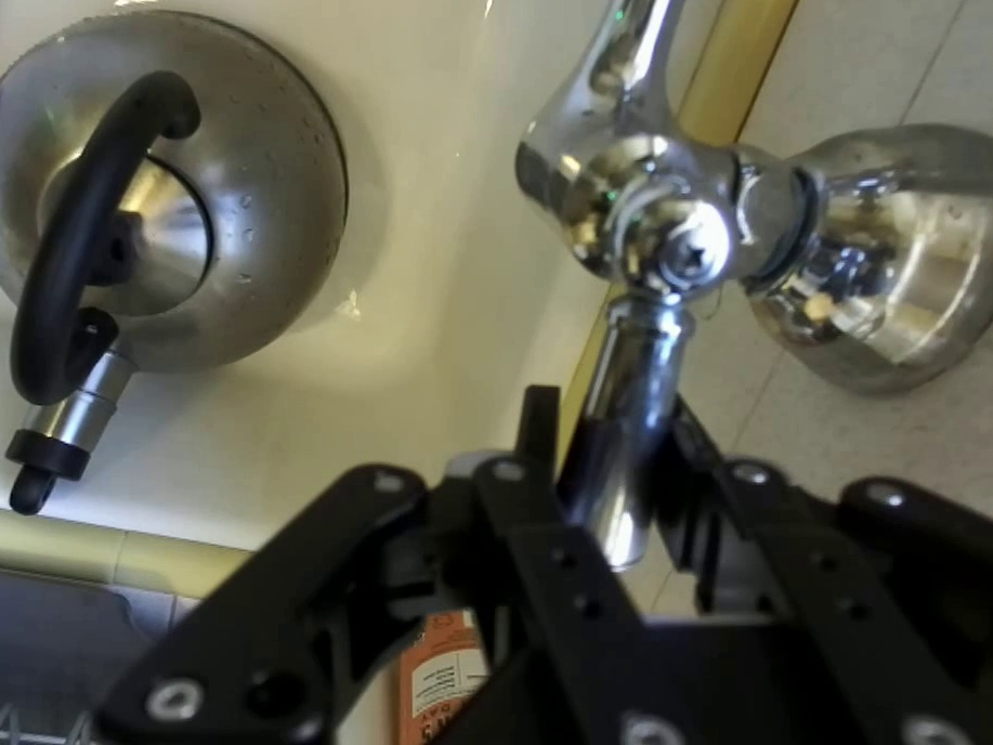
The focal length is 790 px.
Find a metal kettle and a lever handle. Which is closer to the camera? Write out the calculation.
Metal kettle: pixel (185, 196), depth ~ 34.7 cm
Lever handle: pixel (65, 331), depth ~ 27.8 cm
Depths: 27.8 < 34.7
Answer: lever handle
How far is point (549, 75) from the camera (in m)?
0.440
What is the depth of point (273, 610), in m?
0.094
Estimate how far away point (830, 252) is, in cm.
19.0
